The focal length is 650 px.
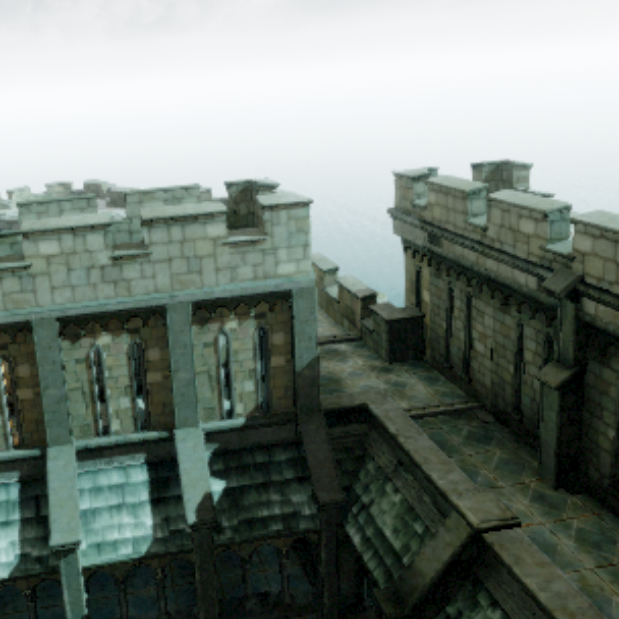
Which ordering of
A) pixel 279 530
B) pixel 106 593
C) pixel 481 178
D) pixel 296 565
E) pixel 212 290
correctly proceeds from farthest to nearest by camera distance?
pixel 481 178, pixel 296 565, pixel 106 593, pixel 279 530, pixel 212 290

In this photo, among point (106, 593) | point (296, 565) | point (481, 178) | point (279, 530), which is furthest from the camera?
point (481, 178)

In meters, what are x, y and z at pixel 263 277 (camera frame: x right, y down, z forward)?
(-1.21, -0.82, 16.16)

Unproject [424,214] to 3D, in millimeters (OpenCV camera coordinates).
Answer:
(3266, -2926, 20399)

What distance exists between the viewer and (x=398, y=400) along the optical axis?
1984 cm

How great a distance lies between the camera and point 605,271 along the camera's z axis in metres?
14.0

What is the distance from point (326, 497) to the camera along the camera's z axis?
16782mm

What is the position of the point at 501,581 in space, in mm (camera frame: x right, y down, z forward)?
(3313, 4871, 13612)

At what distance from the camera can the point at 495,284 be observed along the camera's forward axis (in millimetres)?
17906

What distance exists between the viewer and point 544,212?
601 inches

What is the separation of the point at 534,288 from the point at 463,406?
4.62 metres

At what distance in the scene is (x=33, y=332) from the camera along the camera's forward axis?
48.0ft

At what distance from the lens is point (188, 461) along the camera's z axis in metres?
16.4

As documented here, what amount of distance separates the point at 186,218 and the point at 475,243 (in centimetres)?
755

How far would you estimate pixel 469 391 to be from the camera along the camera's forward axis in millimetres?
20126

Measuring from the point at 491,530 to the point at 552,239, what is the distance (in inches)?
247

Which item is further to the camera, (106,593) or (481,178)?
(481,178)

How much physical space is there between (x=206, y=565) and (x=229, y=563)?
14.3ft

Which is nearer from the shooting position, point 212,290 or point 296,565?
point 212,290

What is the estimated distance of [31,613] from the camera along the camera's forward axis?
15946 mm

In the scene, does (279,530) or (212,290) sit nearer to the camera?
(212,290)

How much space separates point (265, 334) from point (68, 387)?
5121mm

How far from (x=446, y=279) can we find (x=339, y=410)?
17.1 ft
